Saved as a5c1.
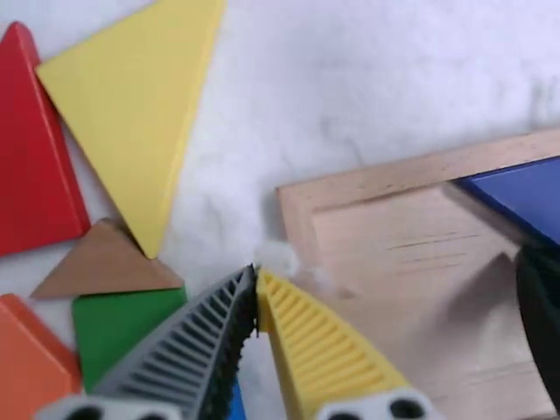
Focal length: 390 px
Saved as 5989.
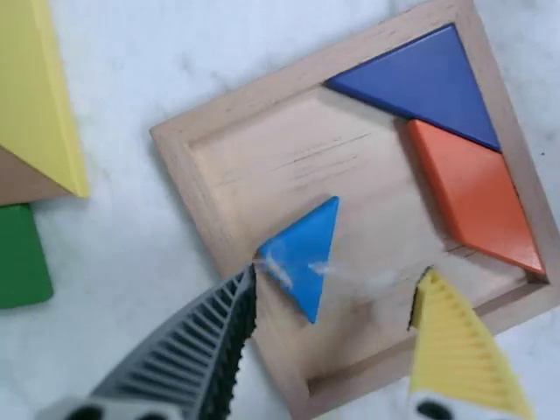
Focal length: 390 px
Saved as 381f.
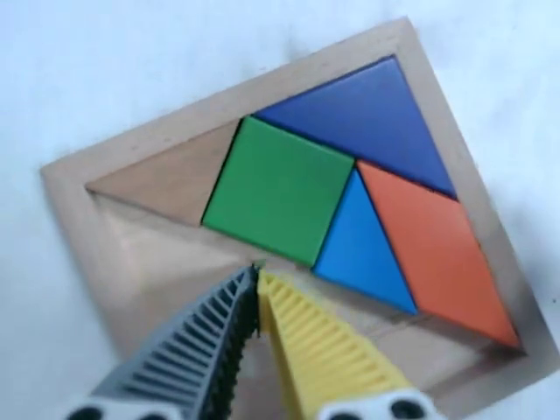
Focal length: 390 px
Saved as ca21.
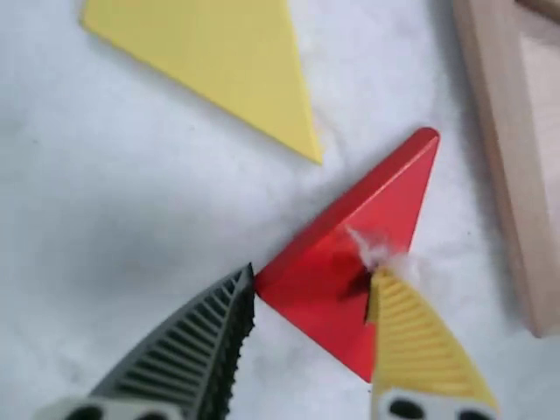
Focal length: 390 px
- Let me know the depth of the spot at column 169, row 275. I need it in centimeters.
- 12.6 cm.
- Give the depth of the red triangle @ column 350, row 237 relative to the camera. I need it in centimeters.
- 11.1 cm.
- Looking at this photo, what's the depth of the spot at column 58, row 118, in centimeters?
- 10.1 cm.
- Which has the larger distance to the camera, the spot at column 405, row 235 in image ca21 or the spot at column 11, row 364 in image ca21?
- The spot at column 11, row 364 in image ca21.
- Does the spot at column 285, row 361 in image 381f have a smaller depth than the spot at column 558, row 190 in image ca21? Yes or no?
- Yes.
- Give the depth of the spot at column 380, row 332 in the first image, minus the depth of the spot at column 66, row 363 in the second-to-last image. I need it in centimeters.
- 2.4 cm.
